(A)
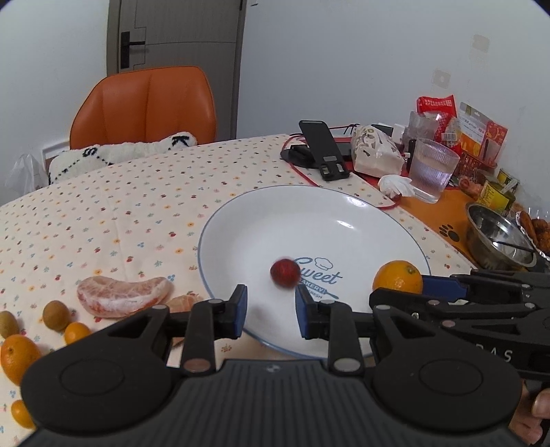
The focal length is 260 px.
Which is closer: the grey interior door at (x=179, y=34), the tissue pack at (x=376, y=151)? The tissue pack.
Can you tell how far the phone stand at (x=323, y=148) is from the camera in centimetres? 41.9 centimetres.
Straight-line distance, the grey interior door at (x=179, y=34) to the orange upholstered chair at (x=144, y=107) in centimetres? 99.3 centimetres.
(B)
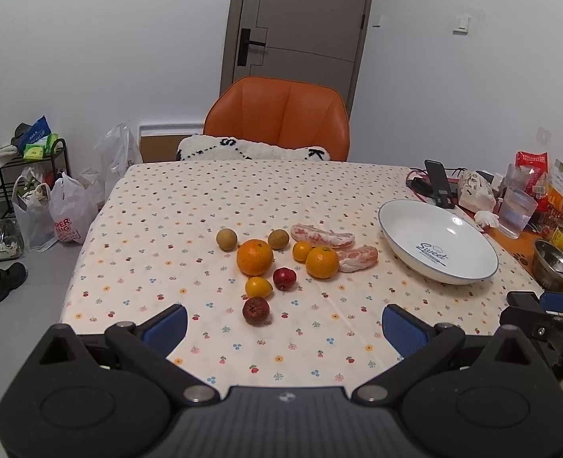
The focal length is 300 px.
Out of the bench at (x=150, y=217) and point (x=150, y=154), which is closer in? The bench at (x=150, y=217).
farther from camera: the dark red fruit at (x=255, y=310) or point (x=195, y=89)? Point (x=195, y=89).
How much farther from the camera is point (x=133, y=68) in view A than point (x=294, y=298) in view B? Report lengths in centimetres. 82.6 centimetres.
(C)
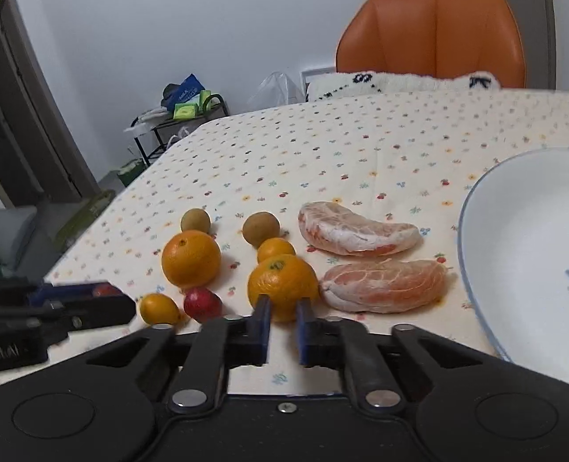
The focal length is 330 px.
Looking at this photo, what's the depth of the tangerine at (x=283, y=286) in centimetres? 17.5 centimetres.
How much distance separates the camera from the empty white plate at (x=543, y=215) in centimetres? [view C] 17.1 centimetres.
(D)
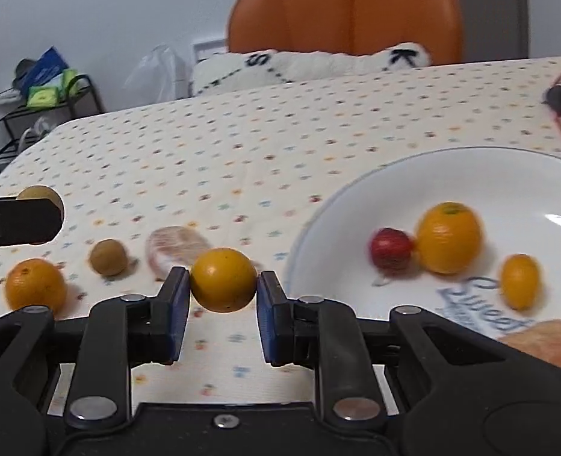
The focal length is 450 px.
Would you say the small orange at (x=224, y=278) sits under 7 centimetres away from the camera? No.
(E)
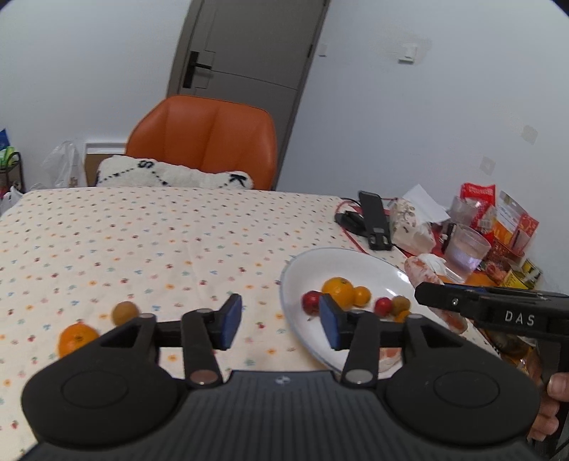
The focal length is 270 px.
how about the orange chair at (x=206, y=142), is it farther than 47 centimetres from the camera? Yes.
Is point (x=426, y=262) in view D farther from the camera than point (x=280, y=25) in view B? No.
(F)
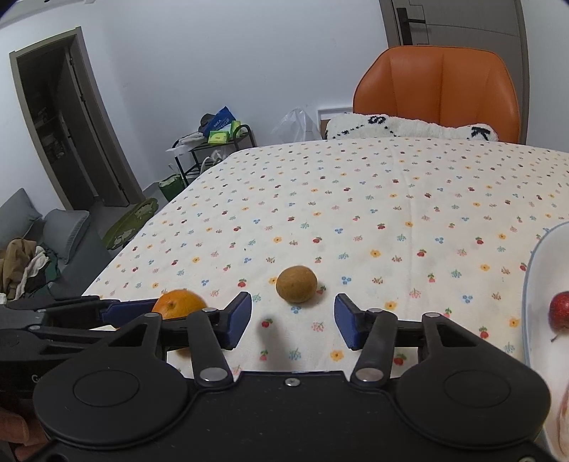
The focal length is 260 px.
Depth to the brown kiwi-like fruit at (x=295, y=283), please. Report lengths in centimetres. 17.2 centimetres.
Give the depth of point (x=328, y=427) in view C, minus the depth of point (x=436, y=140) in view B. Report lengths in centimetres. -117.2 centimetres.
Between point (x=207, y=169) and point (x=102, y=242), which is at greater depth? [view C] Point (x=207, y=169).
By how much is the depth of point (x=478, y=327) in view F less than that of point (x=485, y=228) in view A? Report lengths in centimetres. 18.2 centimetres.
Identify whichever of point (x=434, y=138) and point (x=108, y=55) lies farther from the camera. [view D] Point (x=108, y=55).
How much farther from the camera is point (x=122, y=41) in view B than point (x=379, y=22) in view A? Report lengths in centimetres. 61.9 centimetres.
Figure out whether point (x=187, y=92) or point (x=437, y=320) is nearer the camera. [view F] Point (x=437, y=320).
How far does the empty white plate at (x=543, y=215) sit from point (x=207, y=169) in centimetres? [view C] 35.3 centimetres.
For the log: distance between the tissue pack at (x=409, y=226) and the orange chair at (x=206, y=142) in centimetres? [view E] 64.2 centimetres.
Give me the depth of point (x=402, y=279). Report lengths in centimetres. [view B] 36.3 centimetres.
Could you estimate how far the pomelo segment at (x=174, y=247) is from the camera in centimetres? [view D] 28.0 centimetres.
